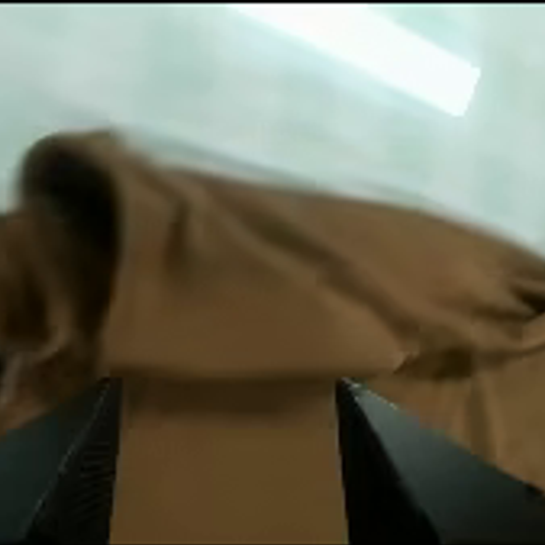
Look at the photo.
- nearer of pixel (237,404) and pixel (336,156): pixel (237,404)
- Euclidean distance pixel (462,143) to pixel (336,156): 10.5 cm
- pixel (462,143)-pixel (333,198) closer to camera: pixel (333,198)
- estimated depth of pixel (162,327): 32.5 cm
